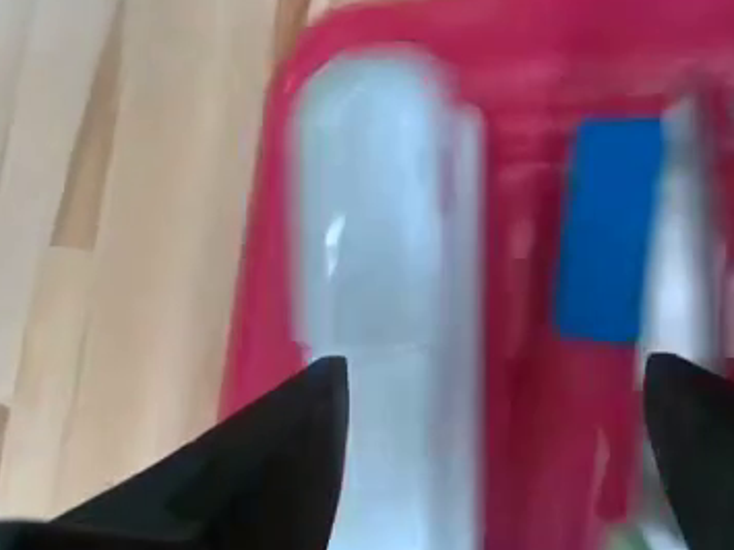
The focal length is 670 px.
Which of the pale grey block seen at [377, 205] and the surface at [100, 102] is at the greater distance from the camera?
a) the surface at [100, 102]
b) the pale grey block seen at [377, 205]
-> a
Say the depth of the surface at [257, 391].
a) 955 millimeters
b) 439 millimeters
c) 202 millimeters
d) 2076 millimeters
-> c
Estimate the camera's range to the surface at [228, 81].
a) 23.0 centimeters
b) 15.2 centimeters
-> a
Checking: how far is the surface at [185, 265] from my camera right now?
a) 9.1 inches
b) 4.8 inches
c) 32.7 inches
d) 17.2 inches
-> a
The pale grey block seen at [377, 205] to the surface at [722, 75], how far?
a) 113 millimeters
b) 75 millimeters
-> b
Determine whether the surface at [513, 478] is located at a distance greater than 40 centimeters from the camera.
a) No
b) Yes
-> a
